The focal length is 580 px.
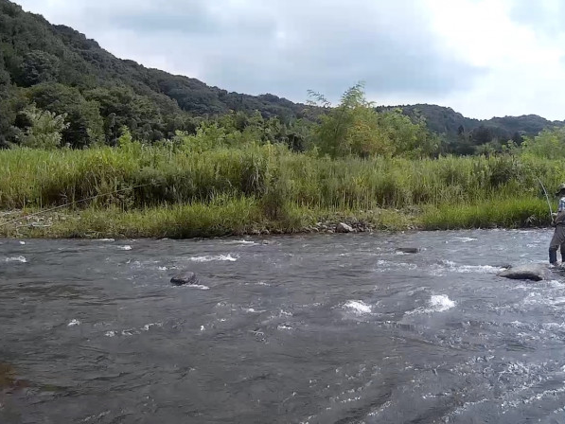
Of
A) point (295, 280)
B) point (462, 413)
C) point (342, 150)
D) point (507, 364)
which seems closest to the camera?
point (462, 413)

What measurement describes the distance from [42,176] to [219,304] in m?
12.8

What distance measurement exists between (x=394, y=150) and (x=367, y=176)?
10915 millimetres

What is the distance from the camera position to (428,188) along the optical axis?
21059 mm

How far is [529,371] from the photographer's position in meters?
5.78

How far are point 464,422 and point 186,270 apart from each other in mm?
7446

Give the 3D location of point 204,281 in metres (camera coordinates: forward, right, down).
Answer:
(10.20, -1.35, 1.22)

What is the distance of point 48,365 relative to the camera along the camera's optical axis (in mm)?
6058

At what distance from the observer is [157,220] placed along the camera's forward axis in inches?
648

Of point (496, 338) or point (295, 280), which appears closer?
point (496, 338)

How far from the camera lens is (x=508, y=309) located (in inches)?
322

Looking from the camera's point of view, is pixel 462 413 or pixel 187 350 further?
pixel 187 350

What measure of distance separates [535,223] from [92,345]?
16.7m

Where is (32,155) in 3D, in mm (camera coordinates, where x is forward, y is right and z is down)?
(21052, -8885, -2009)

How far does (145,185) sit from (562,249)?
12.4 metres

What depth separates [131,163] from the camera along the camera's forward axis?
63.9 feet

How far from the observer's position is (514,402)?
16.7 feet

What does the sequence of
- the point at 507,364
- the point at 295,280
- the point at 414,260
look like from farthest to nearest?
the point at 414,260 > the point at 295,280 > the point at 507,364

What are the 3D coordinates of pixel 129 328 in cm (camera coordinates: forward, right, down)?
(736, -192, 147)

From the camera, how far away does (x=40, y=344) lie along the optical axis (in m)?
6.75

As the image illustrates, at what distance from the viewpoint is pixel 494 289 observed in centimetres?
946

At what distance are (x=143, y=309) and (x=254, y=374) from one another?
3.05 meters
